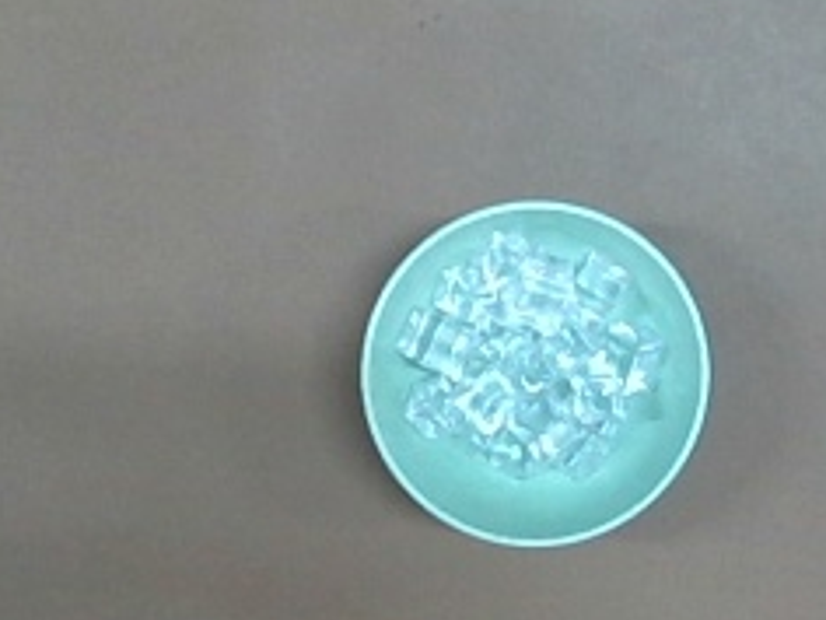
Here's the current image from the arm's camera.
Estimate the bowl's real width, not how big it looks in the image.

Around 13.7 centimetres.

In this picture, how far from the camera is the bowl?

Around 55.2 centimetres.

